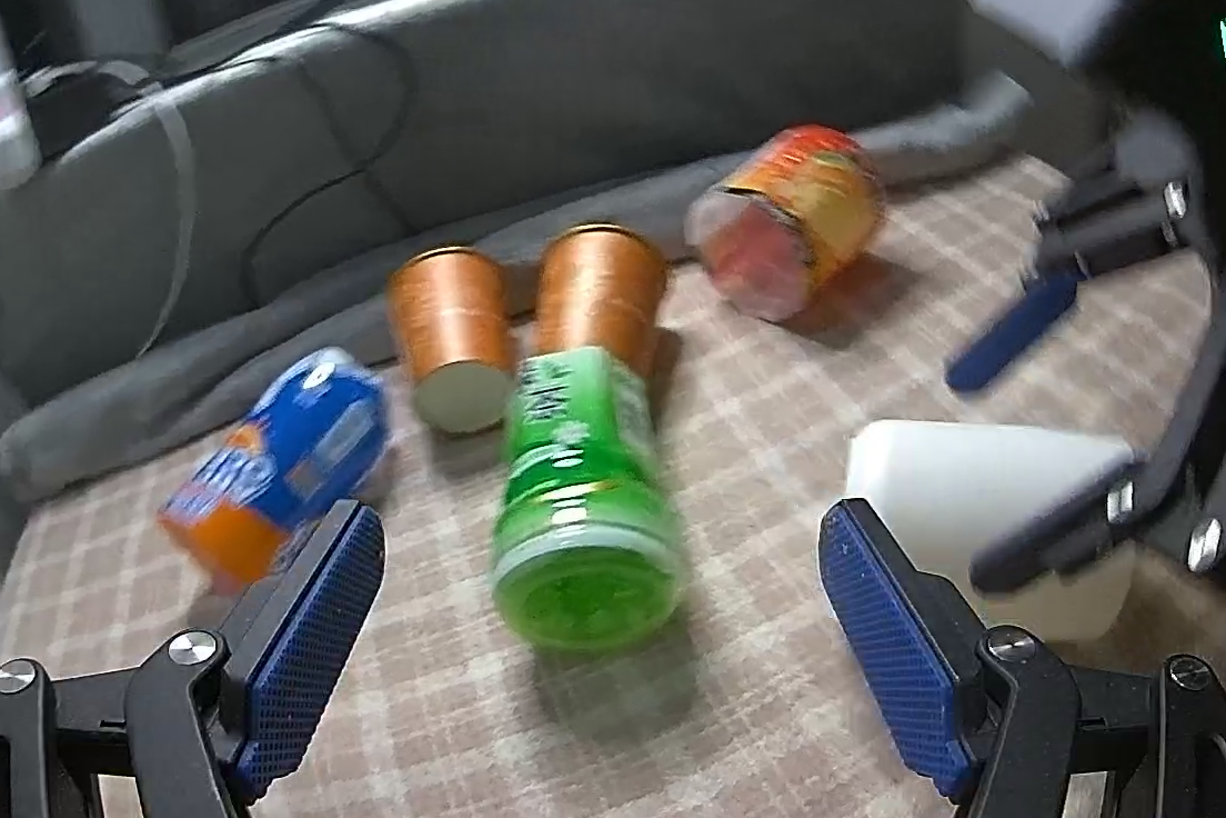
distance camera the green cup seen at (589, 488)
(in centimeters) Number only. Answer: 22.3
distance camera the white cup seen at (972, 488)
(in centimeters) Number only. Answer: 17.4
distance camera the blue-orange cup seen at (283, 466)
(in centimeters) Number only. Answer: 27.5
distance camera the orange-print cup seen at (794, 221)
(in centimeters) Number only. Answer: 33.5
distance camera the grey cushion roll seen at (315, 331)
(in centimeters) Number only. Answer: 40.1
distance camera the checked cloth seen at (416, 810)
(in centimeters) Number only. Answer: 18.8
